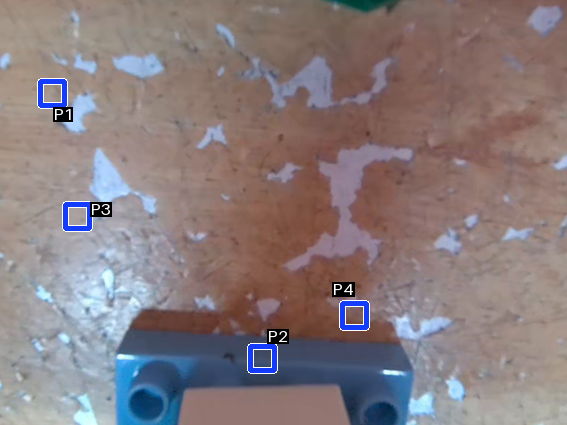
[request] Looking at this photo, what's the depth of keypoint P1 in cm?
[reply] Roughly 9.3 centimetres
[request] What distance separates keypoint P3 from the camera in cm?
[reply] Roughly 10.0 centimetres
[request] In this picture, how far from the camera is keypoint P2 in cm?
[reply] Roughly 10.2 centimetres
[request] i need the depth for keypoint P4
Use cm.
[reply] Roughly 11.0 centimetres
